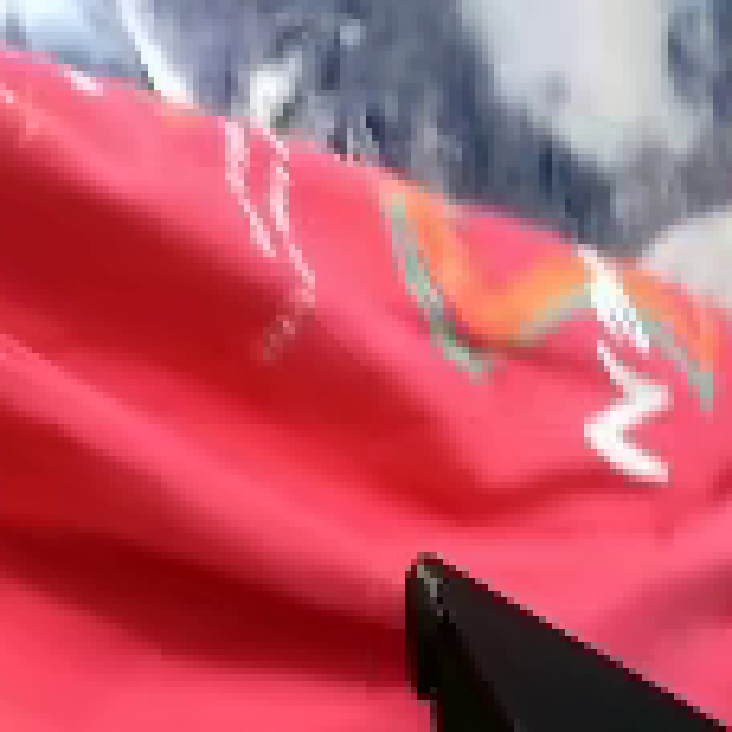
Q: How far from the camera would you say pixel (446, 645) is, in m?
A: Roughly 0.148 m.
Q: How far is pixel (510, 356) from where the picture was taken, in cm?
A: It's about 42.5 cm away.
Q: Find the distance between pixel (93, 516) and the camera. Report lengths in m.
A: Close to 0.321 m.
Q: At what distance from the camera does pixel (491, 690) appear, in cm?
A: About 13.4 cm.
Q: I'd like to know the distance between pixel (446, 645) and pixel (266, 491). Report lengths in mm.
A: The distance is about 209 mm.
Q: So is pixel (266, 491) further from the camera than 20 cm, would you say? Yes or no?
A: Yes
